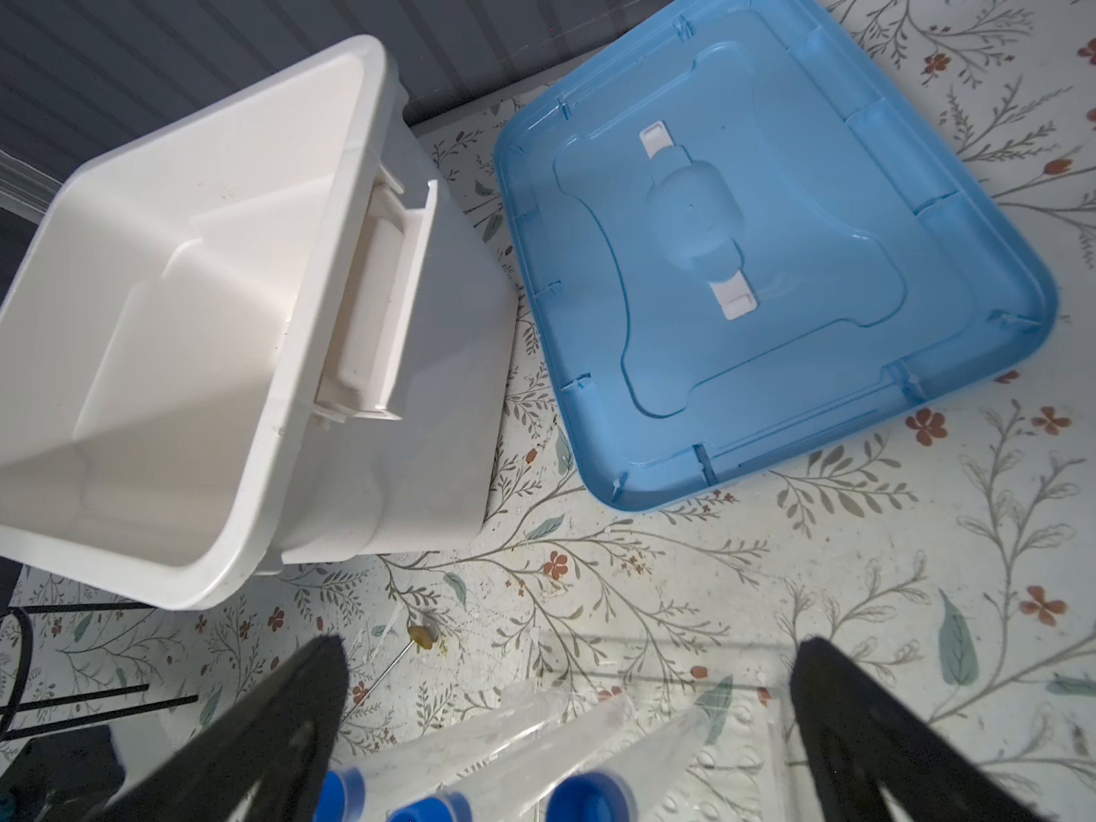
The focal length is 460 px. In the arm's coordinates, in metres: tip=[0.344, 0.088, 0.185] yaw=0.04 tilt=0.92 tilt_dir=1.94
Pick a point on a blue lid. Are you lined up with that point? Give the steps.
Blue lid: at (779, 272)
Going straight down, the gripper lands at: (694, 624)
Gap right in the picture ≈ 0.071 m
Gap up in the picture ≈ 0.178 m
Picture right, in the arm's axes = (cos(yaw), sin(yaw)) = (cos(0.04), sin(0.04)) = (0.999, 0.040)
Picture up, in the arm's axes = (-sin(yaw), cos(yaw)) = (-0.040, 0.999)
Move = gap right × picture right + gap up × picture up = 0.071 × (0.999, 0.040) + 0.178 × (-0.040, 0.999) = (0.064, 0.181) m
Target = tip + move = (0.344, 0.088) + (0.064, 0.181) = (0.408, 0.269) m
Distance to move = √(0.064² + 0.181²) = 0.192 m
Lined up (within 0.02 m)? 0.192 ≥ 0.02, so no
